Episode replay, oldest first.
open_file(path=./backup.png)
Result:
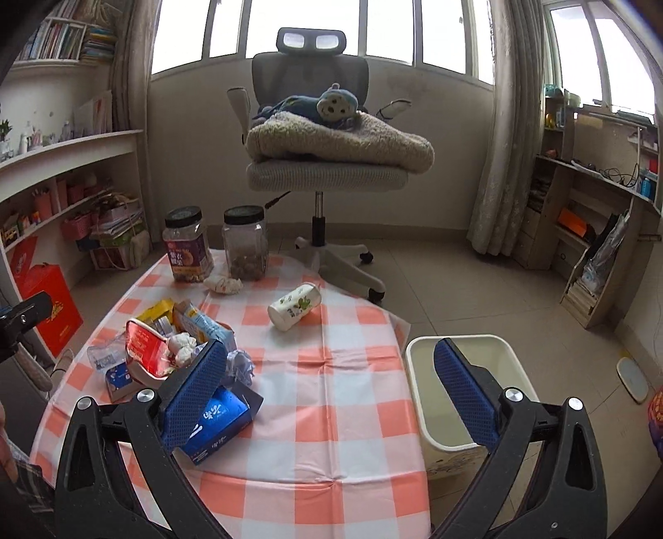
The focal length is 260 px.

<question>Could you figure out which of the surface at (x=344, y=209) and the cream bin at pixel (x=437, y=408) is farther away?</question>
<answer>surface at (x=344, y=209)</answer>
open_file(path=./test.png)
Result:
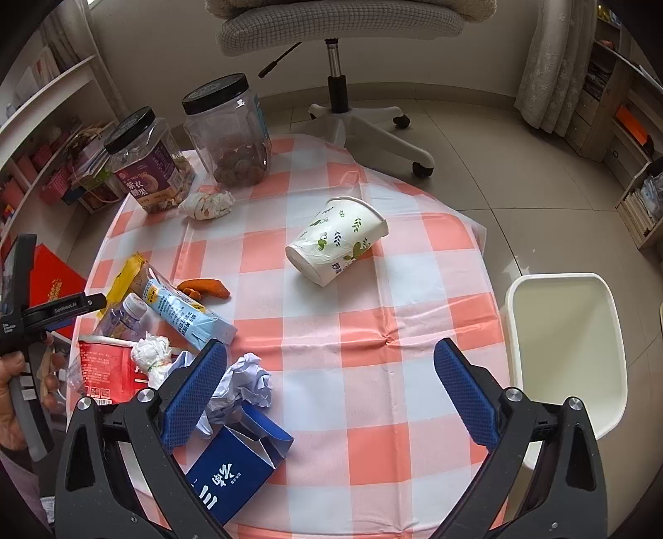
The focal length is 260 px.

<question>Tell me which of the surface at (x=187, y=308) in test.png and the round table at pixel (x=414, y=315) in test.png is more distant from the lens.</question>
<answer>round table at pixel (x=414, y=315) in test.png</answer>
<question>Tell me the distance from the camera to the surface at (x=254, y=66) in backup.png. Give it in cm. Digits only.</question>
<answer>76.6</answer>
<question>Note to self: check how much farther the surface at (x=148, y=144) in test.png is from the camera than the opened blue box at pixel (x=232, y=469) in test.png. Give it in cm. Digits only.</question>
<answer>11.4</answer>
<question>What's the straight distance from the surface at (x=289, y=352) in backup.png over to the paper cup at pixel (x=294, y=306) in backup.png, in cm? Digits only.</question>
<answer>7.8</answer>
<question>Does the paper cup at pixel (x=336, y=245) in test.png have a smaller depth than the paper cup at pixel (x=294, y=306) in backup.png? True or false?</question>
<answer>true</answer>
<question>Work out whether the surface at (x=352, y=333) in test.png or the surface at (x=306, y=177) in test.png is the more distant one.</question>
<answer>surface at (x=306, y=177) in test.png</answer>
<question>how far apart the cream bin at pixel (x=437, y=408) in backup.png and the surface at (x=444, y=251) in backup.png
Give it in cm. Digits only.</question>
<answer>110.2</answer>
